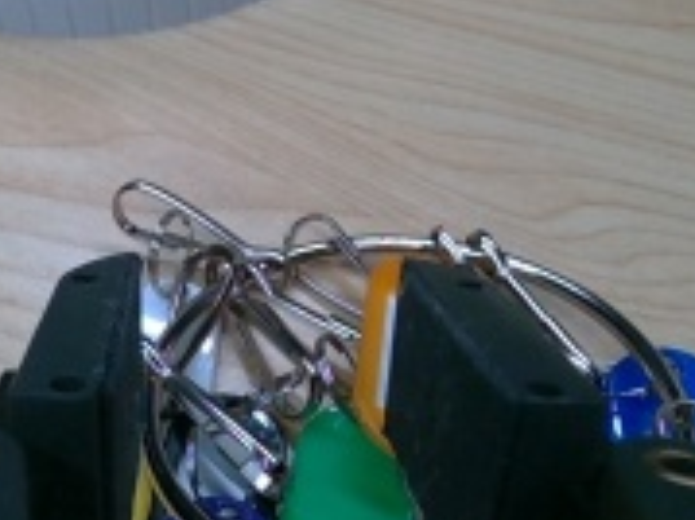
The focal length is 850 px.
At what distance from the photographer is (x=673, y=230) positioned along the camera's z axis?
0.193 m

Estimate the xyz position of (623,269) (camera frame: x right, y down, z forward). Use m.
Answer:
(0.055, 0.002, 0.185)

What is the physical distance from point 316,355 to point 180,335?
0.026 metres

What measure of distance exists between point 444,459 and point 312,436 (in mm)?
43

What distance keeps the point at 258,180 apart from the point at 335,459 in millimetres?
86

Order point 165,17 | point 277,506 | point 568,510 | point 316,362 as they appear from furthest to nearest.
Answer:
point 165,17
point 316,362
point 277,506
point 568,510

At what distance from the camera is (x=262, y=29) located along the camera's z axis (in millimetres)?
221

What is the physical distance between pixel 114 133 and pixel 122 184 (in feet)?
0.052

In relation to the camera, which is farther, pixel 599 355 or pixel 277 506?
pixel 599 355

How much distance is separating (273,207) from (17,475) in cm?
12.7

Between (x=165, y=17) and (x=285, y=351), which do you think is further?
(x=165, y=17)

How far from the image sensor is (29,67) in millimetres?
207

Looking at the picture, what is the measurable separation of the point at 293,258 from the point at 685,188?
0.089 m

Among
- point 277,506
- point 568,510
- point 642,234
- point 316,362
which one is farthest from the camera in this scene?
point 642,234

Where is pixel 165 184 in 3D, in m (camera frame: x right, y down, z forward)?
(-0.041, -0.017, 0.188)

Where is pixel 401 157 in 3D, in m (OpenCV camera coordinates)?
(0.011, -0.023, 0.198)

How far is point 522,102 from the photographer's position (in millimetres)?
212

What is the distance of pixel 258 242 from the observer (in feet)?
0.593

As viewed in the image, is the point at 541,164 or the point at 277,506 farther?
the point at 541,164

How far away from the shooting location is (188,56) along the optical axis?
0.213m

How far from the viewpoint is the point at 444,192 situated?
0.193 m

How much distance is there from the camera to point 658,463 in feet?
0.247

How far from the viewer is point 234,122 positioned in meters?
0.201
